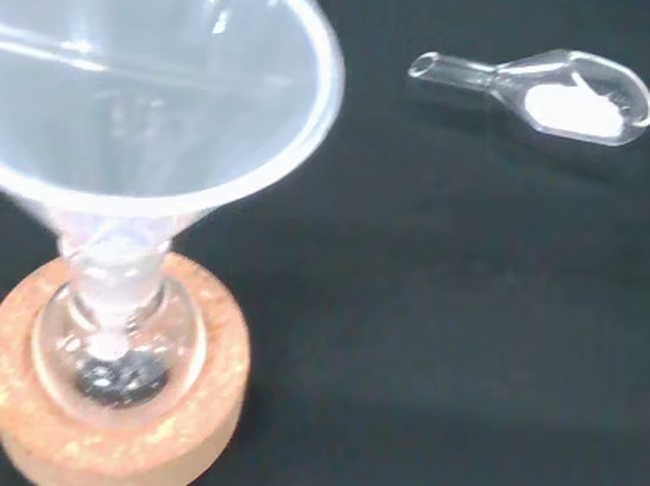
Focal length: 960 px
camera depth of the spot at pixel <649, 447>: 13.3 inches
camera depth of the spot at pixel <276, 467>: 12.3 inches
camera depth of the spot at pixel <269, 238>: 14.3 inches
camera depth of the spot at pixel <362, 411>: 13.0 inches
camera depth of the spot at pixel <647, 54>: 18.0 inches
